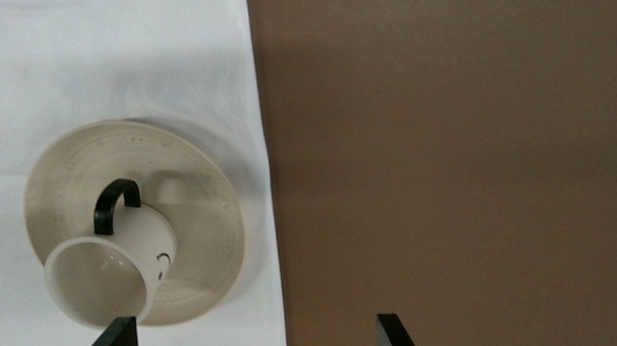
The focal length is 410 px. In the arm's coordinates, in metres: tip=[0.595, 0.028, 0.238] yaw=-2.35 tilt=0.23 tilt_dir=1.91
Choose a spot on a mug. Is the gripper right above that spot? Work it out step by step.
Mug: at (104, 275)
Spot straight below the gripper: (295, 157)
Gap right in the picture ≈ -0.199 m
Gap up in the picture ≈ -0.125 m
Picture right, in the arm's axes = (cos(yaw), sin(yaw)) = (cos(-2.35), sin(-2.35)) = (-0.703, -0.711)
Picture up, in the arm's axes = (-sin(yaw), cos(yaw)) = (0.711, -0.703)
Move = gap right × picture right + gap up × picture up = -0.199 × (-0.703, -0.711) + (-0.125) × (0.711, -0.703) = (0.051, 0.229) m
New position = tip + move = (0.595, 0.028) + (0.051, 0.229) = (0.646, 0.257) m
Distance to move = √(0.051² + 0.229²) = 0.235 m
Lined up (within 0.02 m)? 0.235 ≥ 0.02, so no
